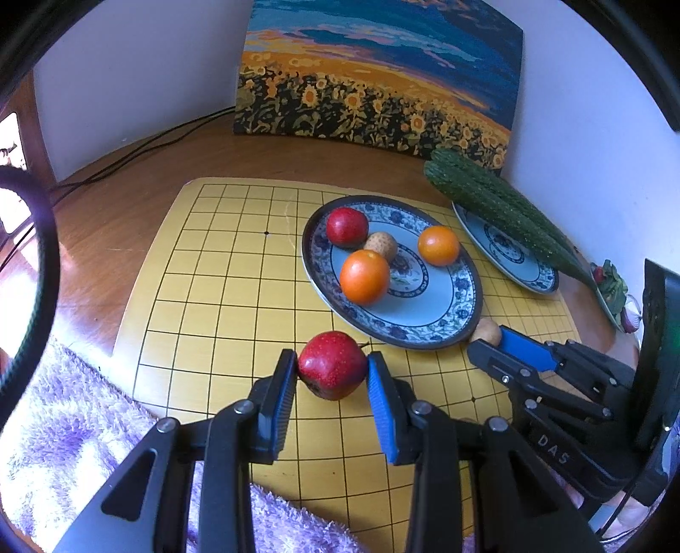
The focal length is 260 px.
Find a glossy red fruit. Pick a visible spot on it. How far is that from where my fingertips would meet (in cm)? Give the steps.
Where the fingertips would meet: at (328, 358), depth ≈ 13.1 cm
Glossy red fruit: at (331, 363), depth ≈ 10.4 cm
Ahead = object depth - fingertip depth = 10.4 - 13.1 = -2.7 cm
Right of the fingertips ≈ 0.1 cm
Down from the fingertips ≈ -0.5 cm
Distance = √(ahead² + right² + down²) = √((-2.7)² + 0.1² + (-0.5)²) = 2.7 cm
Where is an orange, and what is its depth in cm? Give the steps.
Location: (364, 273)
Opposite edges: (352, 302), (377, 253)
Size in the image = √((377 - 352)² + (302 - 253)²) = 55 px
Physical size ≈ 3.3 cm
Depth = focal length · physical size / size in the image = 260 · 3.3 / 55 = 15.6 cm
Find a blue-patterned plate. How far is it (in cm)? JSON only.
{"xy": [430, 308], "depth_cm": 18.1}
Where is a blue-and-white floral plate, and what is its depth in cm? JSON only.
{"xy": [511, 258], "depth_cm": 24.9}
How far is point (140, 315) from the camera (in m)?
0.136
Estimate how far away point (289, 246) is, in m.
0.193
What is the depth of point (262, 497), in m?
0.091
